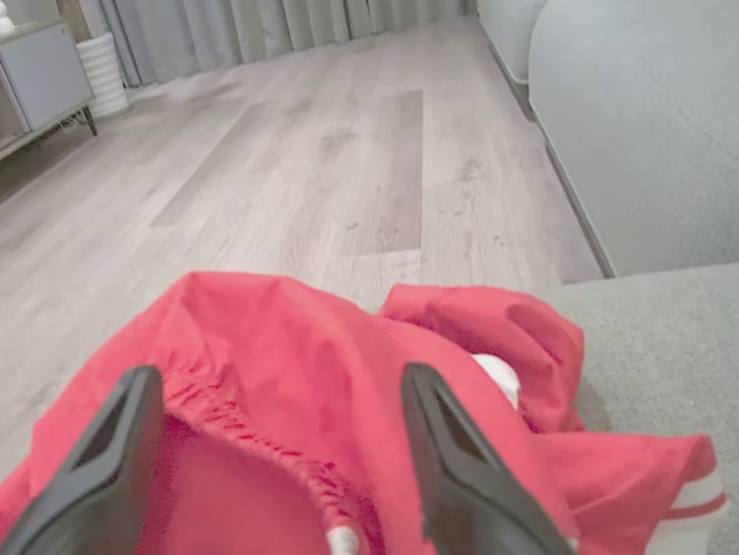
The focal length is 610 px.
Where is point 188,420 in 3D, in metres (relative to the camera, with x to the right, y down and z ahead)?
(-0.047, 0.037, 0.151)

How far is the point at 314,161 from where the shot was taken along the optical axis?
180.3 centimetres

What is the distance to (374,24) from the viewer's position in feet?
11.232

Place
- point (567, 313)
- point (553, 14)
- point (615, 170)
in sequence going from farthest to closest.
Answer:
point (553, 14) > point (615, 170) > point (567, 313)

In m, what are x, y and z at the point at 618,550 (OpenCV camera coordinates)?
(0.069, 0.076, 0.173)

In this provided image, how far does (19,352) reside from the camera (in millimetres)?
1134

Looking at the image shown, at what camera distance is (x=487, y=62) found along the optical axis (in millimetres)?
2407

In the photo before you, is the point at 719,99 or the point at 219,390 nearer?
the point at 219,390

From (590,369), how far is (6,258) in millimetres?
1695

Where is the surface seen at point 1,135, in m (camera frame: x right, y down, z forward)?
(-1.404, -0.555, 2.207)

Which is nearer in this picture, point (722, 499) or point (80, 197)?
point (722, 499)

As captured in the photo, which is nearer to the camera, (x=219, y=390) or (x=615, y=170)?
(x=219, y=390)

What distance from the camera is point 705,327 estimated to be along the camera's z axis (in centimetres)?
30.6

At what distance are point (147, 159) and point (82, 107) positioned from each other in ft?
2.271

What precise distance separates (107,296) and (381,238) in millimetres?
610

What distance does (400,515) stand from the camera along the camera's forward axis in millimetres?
134

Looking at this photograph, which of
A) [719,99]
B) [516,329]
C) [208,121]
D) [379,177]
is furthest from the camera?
[208,121]

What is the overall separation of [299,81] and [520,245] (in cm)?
187.0

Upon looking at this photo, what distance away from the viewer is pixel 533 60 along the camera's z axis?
1422mm

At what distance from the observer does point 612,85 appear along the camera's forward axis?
872mm

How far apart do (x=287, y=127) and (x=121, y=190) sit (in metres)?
0.614

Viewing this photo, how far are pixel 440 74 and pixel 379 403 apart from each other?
93.61 inches

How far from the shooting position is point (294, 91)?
103.01 inches
